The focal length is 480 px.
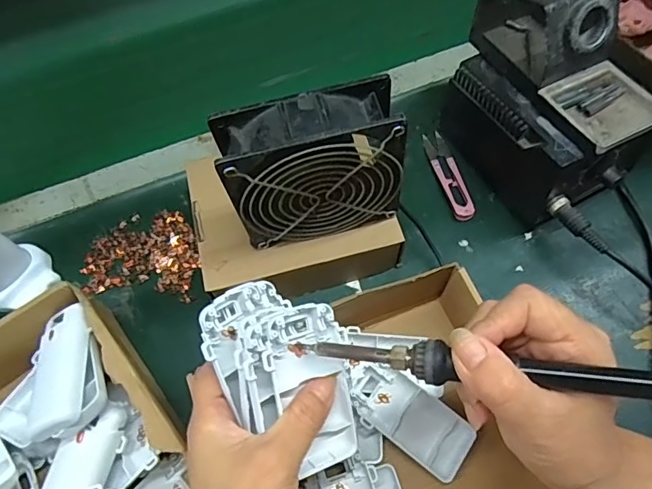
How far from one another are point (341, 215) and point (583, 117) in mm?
204

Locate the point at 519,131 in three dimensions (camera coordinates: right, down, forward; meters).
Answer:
(0.157, -0.092, 0.391)

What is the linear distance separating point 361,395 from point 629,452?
0.550 ft

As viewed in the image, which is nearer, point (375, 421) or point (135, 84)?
point (375, 421)

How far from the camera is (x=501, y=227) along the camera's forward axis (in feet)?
1.464

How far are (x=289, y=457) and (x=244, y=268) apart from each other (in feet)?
0.548

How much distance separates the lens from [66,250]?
45.0cm

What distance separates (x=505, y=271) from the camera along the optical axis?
0.427m

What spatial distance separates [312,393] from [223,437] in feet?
0.177

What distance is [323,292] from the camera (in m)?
0.426

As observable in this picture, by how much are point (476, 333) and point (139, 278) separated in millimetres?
311

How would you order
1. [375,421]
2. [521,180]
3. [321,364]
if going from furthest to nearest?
[521,180]
[375,421]
[321,364]

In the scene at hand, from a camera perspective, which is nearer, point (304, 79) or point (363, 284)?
point (363, 284)

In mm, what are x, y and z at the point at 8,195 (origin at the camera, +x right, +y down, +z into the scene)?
(-447, -68, 676)

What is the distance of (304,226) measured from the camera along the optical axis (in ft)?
1.209

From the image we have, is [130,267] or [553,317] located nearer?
[553,317]

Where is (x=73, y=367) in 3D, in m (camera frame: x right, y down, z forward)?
(-0.174, 0.085, 0.333)

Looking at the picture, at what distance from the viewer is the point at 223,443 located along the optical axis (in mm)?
255

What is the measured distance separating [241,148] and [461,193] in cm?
23.8

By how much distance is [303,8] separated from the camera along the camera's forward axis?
73.6cm

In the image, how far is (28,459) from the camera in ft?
1.144

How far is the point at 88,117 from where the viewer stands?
0.743 metres

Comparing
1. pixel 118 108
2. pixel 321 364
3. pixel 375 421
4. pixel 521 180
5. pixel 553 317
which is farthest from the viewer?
pixel 118 108
